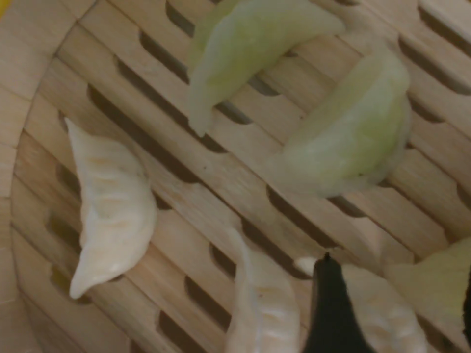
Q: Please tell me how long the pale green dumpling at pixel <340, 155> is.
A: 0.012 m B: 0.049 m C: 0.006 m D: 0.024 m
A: B
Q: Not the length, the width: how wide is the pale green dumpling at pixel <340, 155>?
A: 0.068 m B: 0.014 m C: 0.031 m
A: C
